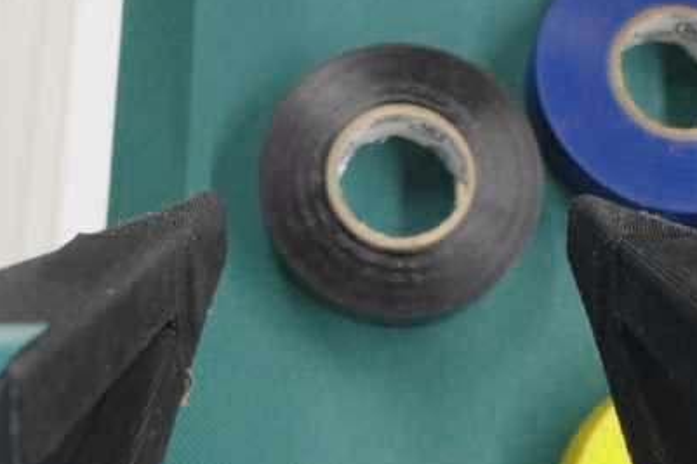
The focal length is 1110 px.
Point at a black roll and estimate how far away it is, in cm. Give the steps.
Pixel: (381, 92)
Edge pixels: (261, 183), (541, 183)
Apparent span = 541 - 261 = 280 px
Physical span: about 6.9 cm
Depth = focal length * physical span / apparent span = 1110 * 6.9 / 280 = 27.4 cm
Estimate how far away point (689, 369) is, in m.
0.112
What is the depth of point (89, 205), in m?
0.238
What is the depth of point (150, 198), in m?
0.284
